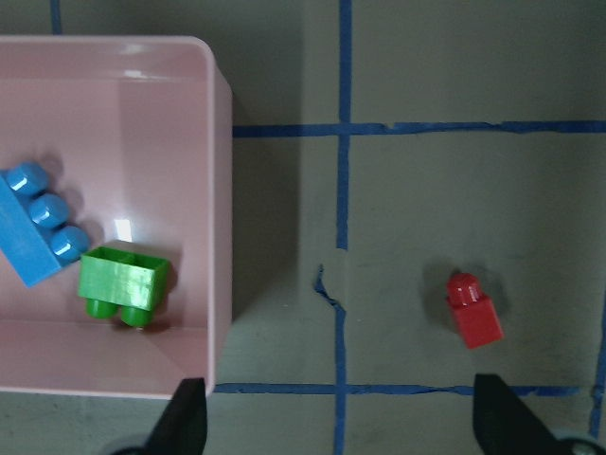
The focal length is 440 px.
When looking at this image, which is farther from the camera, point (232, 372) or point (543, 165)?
point (232, 372)

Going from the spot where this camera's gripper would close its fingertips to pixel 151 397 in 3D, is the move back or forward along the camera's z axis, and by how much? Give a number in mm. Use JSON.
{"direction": "forward", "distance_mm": 149}

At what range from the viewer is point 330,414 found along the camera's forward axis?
417 millimetres

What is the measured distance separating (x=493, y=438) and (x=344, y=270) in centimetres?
26.5

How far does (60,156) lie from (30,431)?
0.276 metres

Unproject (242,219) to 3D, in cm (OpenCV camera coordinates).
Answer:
(-5.5, -0.7, 38.8)

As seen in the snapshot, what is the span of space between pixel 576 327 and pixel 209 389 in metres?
0.322

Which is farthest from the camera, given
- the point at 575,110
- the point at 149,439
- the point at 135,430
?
the point at 135,430

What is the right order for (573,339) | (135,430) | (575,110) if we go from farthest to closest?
(135,430)
(573,339)
(575,110)

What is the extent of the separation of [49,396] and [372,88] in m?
0.419

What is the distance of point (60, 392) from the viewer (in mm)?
310

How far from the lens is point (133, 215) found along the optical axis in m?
0.390

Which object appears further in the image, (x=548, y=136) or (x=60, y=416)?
(x=60, y=416)

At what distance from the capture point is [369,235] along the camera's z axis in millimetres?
386

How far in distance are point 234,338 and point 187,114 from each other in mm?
205

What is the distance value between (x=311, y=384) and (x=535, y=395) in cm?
20.8

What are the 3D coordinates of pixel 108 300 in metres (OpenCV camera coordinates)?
(-0.165, 0.061, 0.369)

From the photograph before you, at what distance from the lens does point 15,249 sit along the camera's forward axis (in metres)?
0.365

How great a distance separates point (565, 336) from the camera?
395 millimetres

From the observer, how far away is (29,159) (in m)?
0.385

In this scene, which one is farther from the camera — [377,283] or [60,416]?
[60,416]

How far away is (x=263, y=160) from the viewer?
37.9 cm

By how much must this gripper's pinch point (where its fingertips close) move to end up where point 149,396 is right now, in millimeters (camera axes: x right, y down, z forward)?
(-121, 61, 149)

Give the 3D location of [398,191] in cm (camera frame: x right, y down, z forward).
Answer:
(8.0, -3.1, 37.9)

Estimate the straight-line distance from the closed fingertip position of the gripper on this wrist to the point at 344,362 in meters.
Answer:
0.257

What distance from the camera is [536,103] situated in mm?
362

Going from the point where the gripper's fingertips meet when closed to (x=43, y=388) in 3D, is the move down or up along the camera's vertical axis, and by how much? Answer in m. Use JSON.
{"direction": "down", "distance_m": 0.057}
